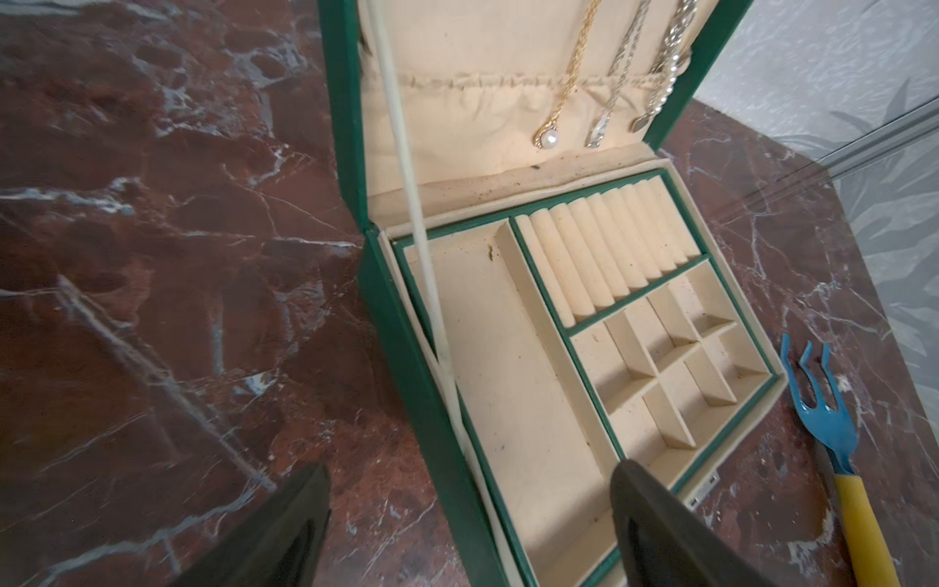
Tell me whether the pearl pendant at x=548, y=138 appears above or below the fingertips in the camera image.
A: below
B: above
B
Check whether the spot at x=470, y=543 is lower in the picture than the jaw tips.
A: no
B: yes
B
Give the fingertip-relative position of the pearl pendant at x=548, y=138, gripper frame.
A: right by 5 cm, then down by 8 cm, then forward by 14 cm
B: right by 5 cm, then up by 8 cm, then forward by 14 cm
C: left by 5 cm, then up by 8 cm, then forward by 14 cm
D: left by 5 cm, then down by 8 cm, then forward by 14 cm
B
